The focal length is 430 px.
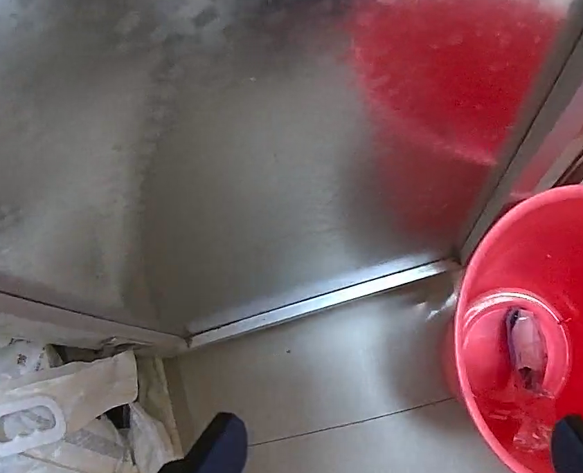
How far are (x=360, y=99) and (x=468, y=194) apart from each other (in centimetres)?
14.3

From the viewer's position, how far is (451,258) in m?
0.401

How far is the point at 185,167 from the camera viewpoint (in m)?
0.158

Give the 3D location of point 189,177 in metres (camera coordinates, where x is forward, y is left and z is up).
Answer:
(0.165, 0.041, 0.024)

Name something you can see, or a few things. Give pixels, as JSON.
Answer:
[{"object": "crumpled clear wrapper", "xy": [527, 359]}]

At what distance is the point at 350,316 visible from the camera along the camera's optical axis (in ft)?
1.487

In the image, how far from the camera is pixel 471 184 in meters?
0.240

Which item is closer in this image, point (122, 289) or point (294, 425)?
point (122, 289)

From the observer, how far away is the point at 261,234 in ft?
0.791

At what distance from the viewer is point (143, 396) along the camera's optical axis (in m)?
0.384

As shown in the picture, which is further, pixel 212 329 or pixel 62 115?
pixel 212 329

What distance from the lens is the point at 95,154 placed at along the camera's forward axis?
0.133m

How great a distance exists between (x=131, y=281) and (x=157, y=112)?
0.150 metres

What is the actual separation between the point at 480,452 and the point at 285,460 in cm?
21.3

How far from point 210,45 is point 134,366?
12.43 inches

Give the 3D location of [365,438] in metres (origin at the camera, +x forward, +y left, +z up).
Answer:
(0.407, -0.073, -0.214)

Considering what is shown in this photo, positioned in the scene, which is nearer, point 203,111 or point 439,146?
point 203,111

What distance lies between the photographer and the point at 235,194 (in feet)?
0.627
